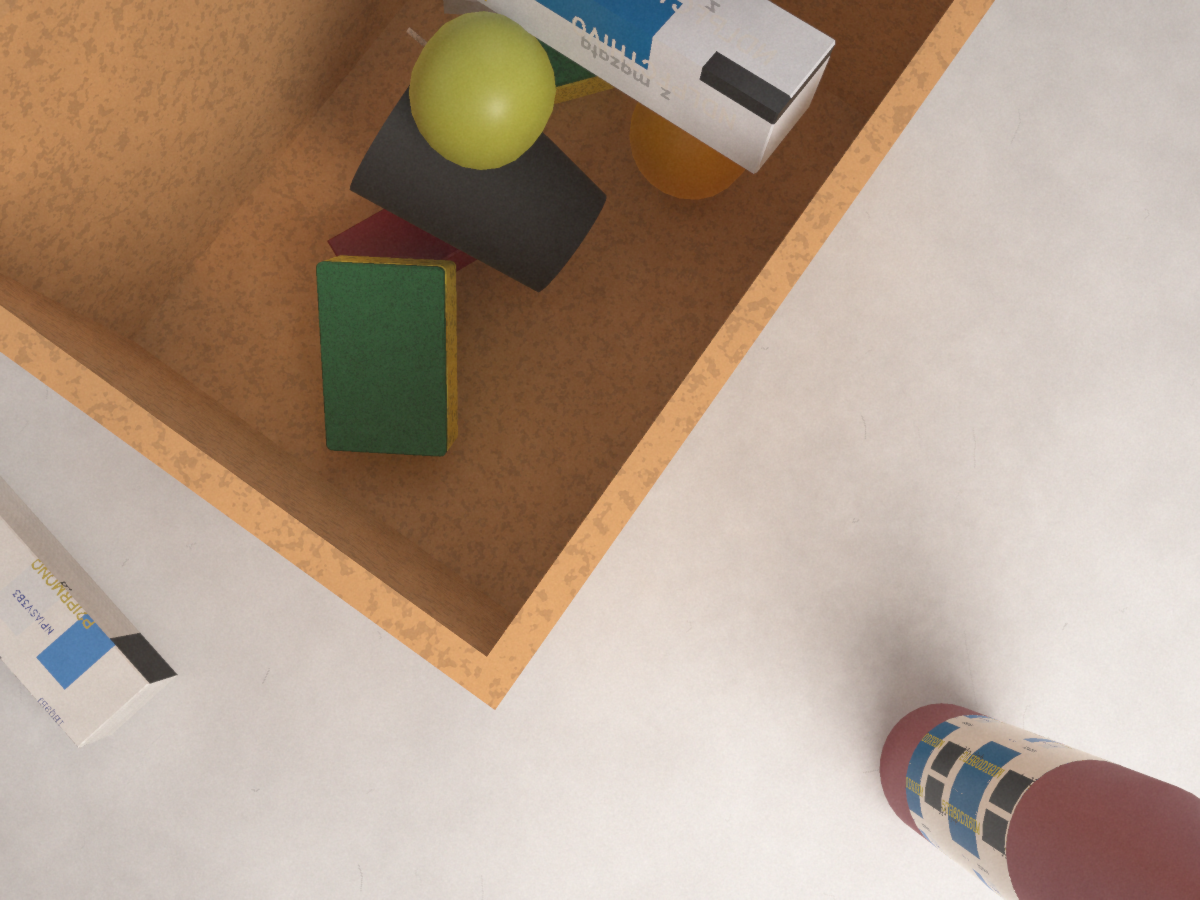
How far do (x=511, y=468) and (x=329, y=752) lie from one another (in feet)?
0.622

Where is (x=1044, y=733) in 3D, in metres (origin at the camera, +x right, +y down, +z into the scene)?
(0.260, 0.166, 0.537)

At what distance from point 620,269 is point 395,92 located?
17.6 cm

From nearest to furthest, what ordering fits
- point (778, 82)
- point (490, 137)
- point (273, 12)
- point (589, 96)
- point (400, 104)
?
point (778, 82)
point (490, 137)
point (400, 104)
point (273, 12)
point (589, 96)

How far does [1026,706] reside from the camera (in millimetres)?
538

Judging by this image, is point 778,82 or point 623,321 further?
point 623,321

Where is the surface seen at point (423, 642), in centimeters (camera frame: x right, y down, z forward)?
(-6.0, 6.5, 31.1)

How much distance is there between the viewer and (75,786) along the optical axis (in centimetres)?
50.8

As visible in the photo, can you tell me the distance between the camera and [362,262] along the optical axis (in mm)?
478

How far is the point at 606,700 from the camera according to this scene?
52.7cm

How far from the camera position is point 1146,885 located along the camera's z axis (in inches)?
12.43

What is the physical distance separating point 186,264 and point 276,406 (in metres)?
0.098

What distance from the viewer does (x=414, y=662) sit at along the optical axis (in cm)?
52.4

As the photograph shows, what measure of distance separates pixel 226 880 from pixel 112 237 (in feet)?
1.147

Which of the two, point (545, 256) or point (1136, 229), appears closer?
point (545, 256)

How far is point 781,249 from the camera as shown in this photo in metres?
0.333

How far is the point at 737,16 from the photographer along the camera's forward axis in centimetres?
35.5

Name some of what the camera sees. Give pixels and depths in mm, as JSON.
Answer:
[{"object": "cup", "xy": [486, 206], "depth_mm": 451}]
